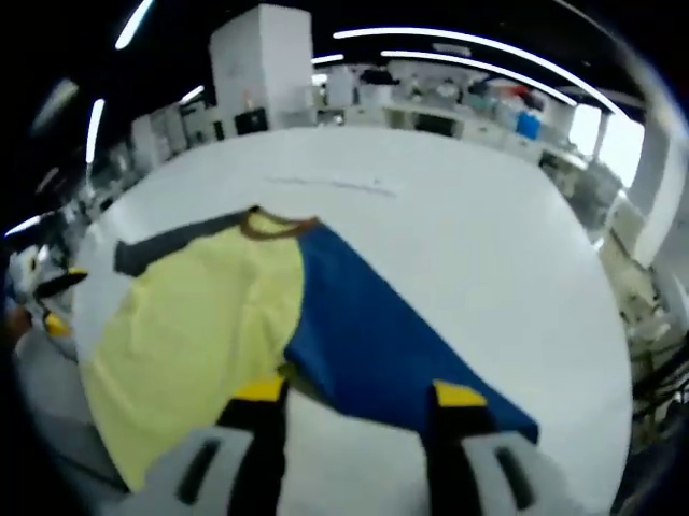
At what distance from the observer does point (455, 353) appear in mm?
172

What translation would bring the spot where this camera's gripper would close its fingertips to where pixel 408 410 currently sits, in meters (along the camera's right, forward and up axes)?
(0.029, 0.014, -0.041)

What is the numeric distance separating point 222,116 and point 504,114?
142.31 inches

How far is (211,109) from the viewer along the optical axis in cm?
229.2

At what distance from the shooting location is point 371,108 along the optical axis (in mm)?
1777

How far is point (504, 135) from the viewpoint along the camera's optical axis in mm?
1426

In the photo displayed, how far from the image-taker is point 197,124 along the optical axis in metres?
3.567

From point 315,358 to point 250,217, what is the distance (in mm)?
257

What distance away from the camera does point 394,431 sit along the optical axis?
0.135 meters

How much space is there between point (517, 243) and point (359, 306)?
257 millimetres

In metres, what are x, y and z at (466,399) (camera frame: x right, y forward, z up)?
(0.052, 0.083, -0.055)

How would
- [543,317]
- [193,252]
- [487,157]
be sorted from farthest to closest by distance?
1. [487,157]
2. [193,252]
3. [543,317]

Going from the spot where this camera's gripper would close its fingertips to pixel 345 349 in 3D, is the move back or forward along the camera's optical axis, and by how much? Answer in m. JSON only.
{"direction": "forward", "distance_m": 0.053}

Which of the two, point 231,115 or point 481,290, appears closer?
point 481,290

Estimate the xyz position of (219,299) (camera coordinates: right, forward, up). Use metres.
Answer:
(-0.150, 0.219, -0.023)

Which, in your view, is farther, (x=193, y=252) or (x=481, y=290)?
(x=193, y=252)

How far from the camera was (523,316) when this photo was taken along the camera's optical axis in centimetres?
18.9

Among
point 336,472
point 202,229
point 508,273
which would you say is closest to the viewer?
point 336,472

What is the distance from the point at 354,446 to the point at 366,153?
24.14 inches

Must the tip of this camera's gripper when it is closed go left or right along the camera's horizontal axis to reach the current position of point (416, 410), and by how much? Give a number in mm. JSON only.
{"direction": "right", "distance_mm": 34}

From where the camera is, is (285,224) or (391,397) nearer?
(391,397)

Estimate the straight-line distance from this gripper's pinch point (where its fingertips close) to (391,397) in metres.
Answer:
0.043

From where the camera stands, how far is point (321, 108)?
200.1 centimetres

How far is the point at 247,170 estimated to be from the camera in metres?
0.529

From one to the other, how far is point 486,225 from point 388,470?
0.336 meters

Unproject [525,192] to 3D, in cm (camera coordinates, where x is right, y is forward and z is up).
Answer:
(41.0, 39.5, 20.4)

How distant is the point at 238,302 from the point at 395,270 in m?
0.171
